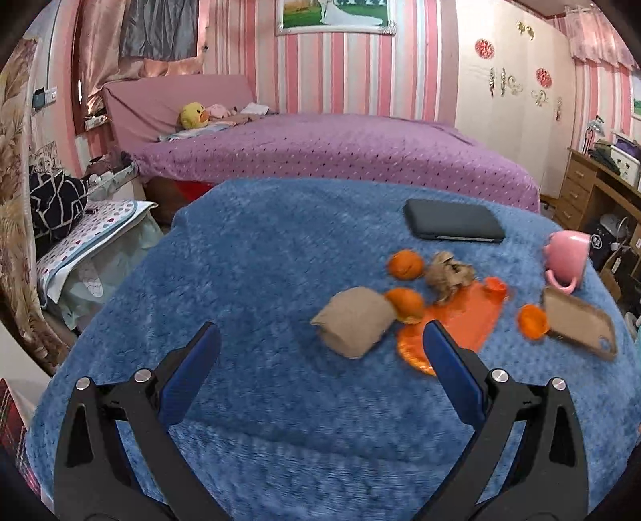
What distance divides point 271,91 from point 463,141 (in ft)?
7.466

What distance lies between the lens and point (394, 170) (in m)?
0.870

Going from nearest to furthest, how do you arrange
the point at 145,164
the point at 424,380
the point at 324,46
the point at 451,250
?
1. the point at 424,380
2. the point at 451,250
3. the point at 145,164
4. the point at 324,46

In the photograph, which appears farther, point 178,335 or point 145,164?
point 145,164

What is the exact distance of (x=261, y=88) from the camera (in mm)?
2411

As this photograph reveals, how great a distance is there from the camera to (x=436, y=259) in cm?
22.0

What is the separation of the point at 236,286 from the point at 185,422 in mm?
138

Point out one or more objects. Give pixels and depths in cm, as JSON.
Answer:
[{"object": "orange plastic bag", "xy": [461, 321], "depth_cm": 19.5}, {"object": "brown paper roll", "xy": [355, 327], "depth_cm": 17.4}, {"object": "blue blanket-covered table", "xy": [261, 281], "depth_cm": 23.6}, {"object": "crumpled brown paper", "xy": [449, 275], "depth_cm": 20.2}]

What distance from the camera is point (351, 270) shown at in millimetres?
253

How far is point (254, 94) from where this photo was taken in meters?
2.467

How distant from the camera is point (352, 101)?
7.793 ft

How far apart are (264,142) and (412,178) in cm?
62.4

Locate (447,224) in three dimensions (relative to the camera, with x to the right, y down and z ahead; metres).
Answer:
(0.172, -0.042, 0.303)

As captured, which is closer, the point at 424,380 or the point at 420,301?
the point at 424,380

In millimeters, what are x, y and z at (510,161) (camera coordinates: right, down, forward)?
(950, -467, 895)

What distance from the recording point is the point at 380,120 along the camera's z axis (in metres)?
1.697

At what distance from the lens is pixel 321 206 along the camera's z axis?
0.351 m

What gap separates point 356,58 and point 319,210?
272.4 cm
